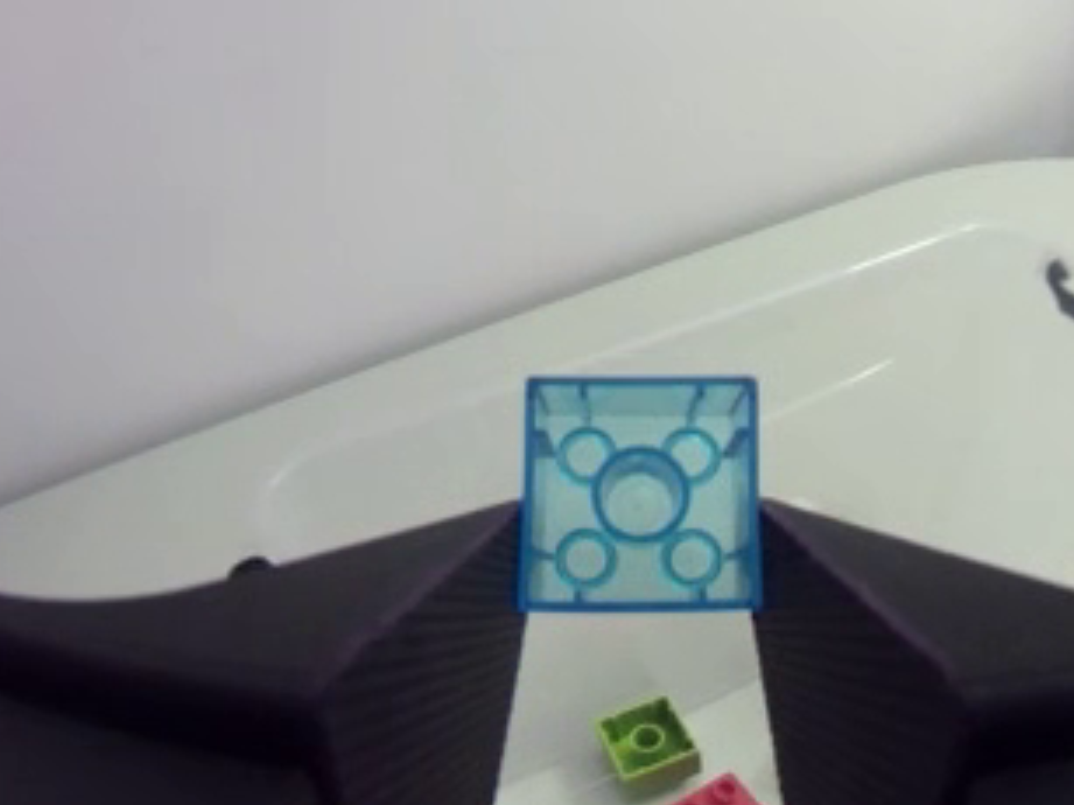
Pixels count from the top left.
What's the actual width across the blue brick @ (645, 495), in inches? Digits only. 1.3
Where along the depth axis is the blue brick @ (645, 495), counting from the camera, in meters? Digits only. 0.105
